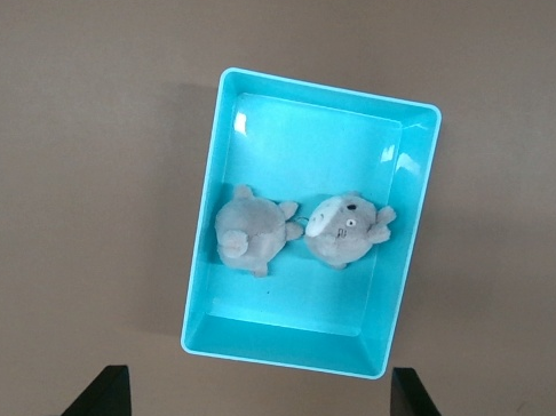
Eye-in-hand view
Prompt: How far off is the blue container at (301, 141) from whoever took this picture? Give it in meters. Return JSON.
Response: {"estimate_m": 0.579}

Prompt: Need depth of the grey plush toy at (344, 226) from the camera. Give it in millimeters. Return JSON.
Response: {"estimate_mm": 525}

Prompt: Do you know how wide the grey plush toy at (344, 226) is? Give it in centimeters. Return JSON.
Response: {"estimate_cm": 9.1}

